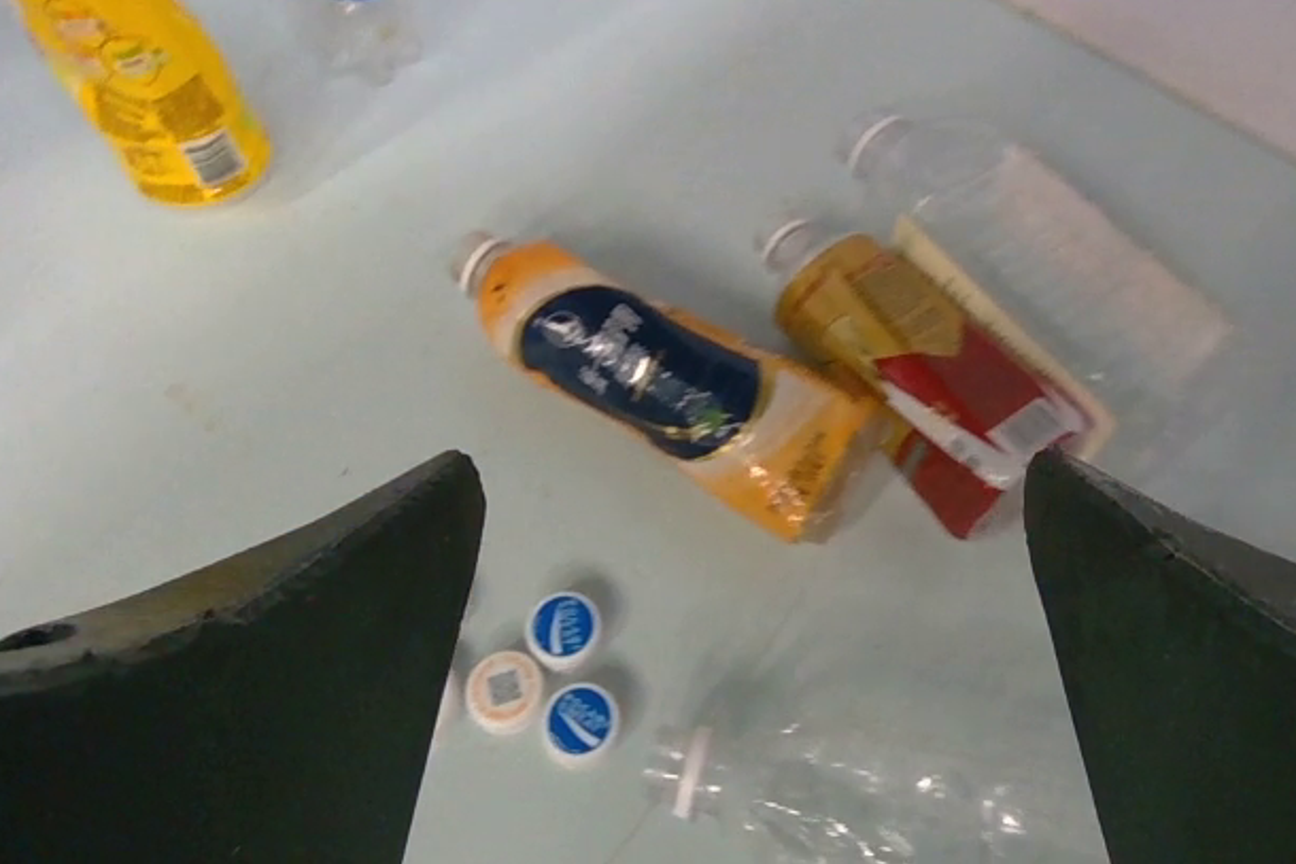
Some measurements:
distance the yellow bottle @ [128, 52] to the dark-blue label @ [661, 378] - 26.7 cm.
the dark-blue label @ [661, 378] width (real) - 4.9 cm.
real length of the dark-blue label @ [661, 378] - 10.2 cm.
the dark-blue label @ [661, 378] z distance from camera - 38.3 cm.
